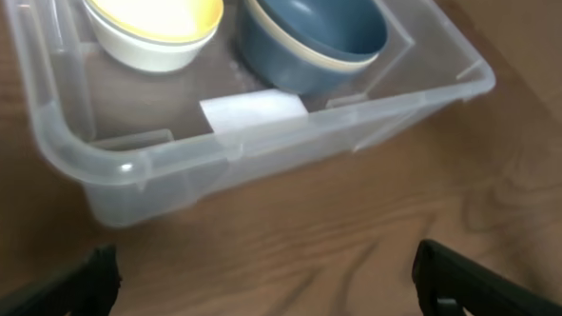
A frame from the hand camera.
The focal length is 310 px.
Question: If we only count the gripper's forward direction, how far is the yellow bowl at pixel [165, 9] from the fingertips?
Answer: 26.7 cm.

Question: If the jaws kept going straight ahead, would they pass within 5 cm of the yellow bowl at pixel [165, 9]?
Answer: No.

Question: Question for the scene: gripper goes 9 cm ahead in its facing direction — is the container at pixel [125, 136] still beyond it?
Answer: Yes.

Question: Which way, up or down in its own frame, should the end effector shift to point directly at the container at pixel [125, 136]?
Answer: Down.

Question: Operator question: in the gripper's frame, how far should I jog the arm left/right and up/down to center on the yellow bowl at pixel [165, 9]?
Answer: Left by 9.5 cm, then up by 6.2 cm.

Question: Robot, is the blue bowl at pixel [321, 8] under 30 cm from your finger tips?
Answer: No.

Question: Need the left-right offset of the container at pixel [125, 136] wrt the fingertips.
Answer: Left by 11.4 cm.

